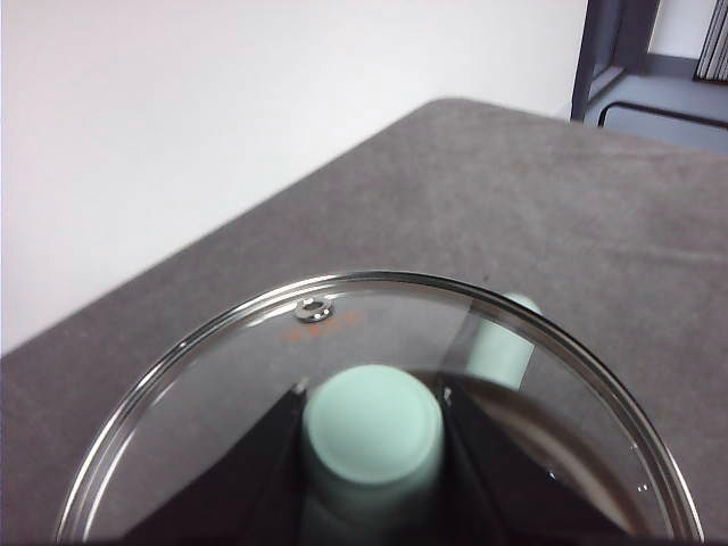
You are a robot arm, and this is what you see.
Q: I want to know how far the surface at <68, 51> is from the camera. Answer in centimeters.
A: around 40.4 cm
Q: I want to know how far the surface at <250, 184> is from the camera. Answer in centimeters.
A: around 59.9 cm
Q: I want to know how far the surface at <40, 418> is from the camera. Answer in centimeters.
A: around 39.3 cm
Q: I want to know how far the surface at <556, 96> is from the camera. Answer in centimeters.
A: around 124.6 cm
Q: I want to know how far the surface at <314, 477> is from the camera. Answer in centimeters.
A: around 10.3 cm
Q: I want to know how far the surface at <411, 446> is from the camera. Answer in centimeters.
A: around 10.1 cm
